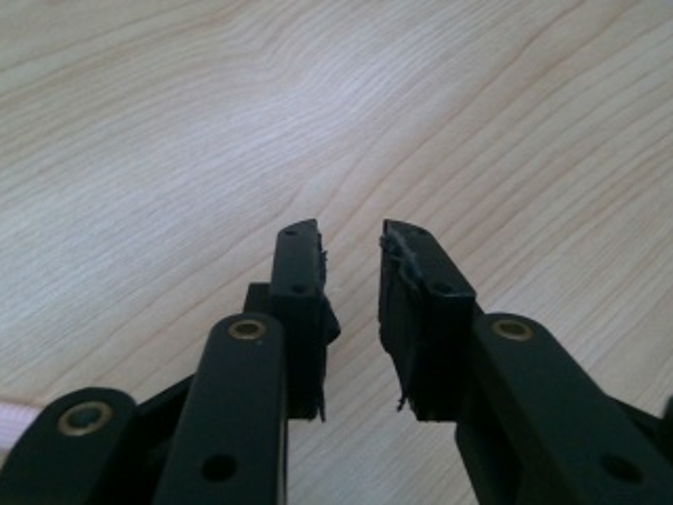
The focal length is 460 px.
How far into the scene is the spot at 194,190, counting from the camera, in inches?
5.7 inches
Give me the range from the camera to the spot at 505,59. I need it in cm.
18.4 centimetres
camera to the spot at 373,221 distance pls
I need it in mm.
160 millimetres
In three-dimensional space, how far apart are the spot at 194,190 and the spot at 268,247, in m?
0.030 metres
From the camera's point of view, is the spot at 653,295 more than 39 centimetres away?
no
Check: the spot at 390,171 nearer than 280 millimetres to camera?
yes
